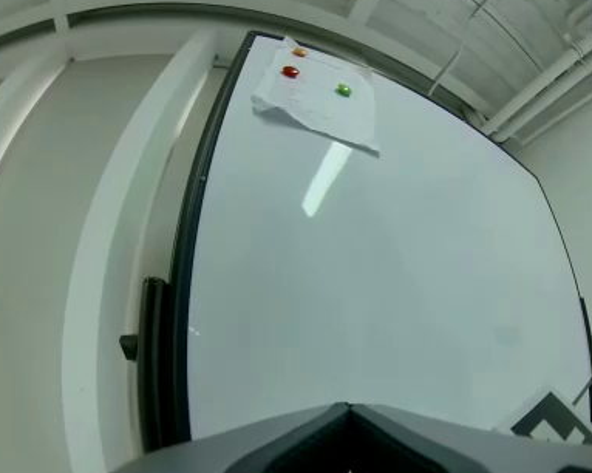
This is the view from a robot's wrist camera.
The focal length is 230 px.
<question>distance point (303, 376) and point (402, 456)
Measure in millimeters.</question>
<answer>Around 159 mm, point to point.</answer>
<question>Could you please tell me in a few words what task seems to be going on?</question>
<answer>Unclear; the gripper is facing a whiteboard</answer>
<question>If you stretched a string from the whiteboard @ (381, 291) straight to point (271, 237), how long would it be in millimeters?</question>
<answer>About 139 mm.</answer>
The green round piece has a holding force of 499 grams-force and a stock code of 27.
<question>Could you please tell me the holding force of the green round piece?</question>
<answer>Its holding force is 499 grams-force.</answer>
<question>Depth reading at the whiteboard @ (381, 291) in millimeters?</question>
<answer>255 mm or so.</answer>
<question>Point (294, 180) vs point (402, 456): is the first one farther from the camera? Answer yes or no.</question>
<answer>Yes</answer>
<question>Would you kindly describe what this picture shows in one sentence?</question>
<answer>A wide-angle view from a gripper looks up at a mostly blank whiteboard with a white sheet of paper near its top, in a room with pale walls and exposed pipes along the ceiling.</answer>
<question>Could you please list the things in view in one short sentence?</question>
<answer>There is a whiteboard, a sheet of paper, red, orange and green round pieces on the paper, a black and white marker pattern, ceiling pipes and part of the gripper.</answer>
